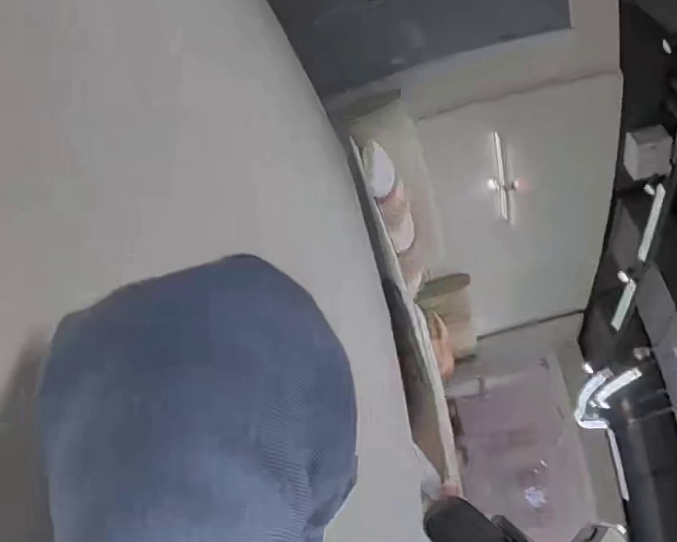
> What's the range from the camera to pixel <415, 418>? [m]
2.163
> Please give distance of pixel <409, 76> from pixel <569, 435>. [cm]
553.0
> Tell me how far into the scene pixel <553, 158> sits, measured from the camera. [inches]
155.0
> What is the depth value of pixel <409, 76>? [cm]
319.9
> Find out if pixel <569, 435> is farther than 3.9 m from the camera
yes
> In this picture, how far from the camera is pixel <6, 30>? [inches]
5.8
